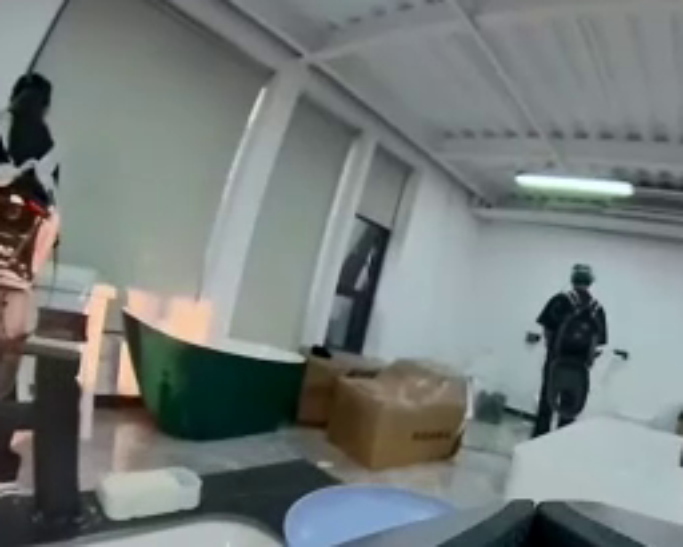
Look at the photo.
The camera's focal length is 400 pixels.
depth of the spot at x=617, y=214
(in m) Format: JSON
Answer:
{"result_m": 3.6}
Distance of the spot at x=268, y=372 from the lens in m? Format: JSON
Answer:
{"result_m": 2.7}
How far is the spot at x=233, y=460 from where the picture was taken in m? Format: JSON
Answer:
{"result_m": 2.3}
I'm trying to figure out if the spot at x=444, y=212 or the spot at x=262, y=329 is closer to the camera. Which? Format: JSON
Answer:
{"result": "spot at x=262, y=329"}
